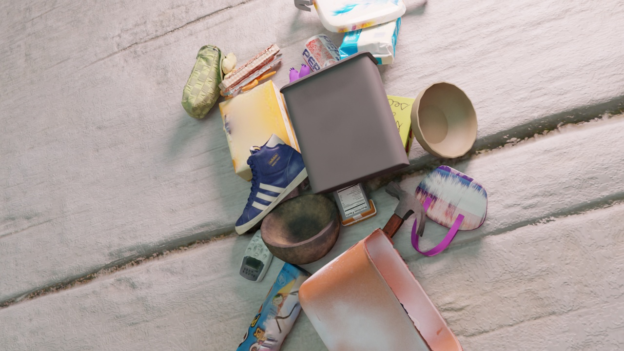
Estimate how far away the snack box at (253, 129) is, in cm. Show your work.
Edges: (223, 101), (249, 181)
Physical size ≈ 19.5 cm
Size in pixels = sqrt((249 - 223)^2 + (181 - 101)^2) = 84 px
Focal length ≈ 450 px
Distance = focal length * physical size / size in pixels = 450 * 19.5 / 84 = 104.5 cm
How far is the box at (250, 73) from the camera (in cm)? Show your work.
Edges: (220, 89), (279, 49)
Physical size ≈ 17.2 cm
Size in pixels = sqrt((279 - 220)^2 + (89 - 49)^2) = 71 px
Distance = focal length * physical size / size in pixels = 450 * 17.2 / 71 = 109.0 cm
